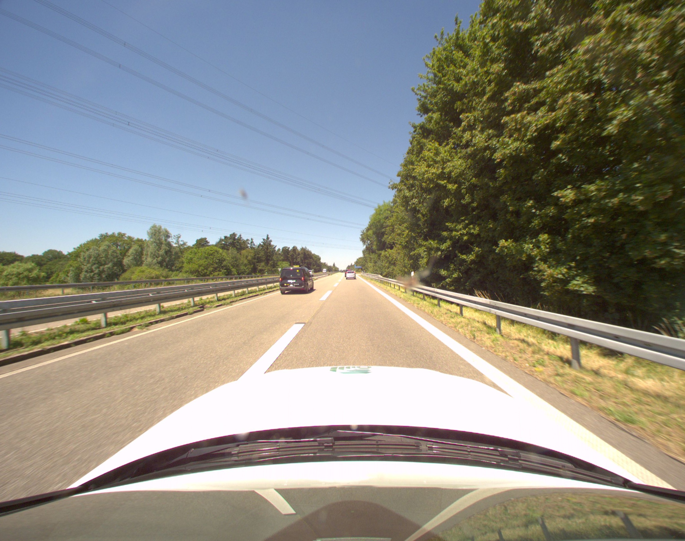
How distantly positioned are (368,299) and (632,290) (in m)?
9.81

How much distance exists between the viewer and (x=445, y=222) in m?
12.7

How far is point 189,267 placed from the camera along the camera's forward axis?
74.0 meters

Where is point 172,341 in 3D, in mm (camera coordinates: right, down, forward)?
(-4008, 1631, 5878)

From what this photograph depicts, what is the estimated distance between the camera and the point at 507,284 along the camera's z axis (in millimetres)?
9541

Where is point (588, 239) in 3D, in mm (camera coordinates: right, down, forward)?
(5565, -671, 5923)

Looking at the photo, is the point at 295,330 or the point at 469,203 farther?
the point at 469,203

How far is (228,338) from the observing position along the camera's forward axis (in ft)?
20.0

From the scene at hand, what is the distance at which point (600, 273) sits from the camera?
5.72m

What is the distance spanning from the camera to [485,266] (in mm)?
10016

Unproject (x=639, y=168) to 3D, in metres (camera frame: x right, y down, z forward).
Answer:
(5.24, -1.78, 4.59)

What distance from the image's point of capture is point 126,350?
520 cm

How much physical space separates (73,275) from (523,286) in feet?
322

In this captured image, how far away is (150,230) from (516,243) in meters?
96.7

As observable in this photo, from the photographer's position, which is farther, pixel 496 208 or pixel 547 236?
pixel 496 208

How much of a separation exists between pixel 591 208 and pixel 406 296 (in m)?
9.78

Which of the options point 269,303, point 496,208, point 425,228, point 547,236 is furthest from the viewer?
point 425,228

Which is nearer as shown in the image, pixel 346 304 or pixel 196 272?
pixel 346 304

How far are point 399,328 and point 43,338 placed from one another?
8212mm

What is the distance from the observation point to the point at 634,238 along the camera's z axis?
4567 mm

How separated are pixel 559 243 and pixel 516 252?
926 mm

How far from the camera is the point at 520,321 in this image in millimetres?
4994

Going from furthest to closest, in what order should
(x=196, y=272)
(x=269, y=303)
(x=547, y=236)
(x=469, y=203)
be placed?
(x=196, y=272)
(x=269, y=303)
(x=469, y=203)
(x=547, y=236)
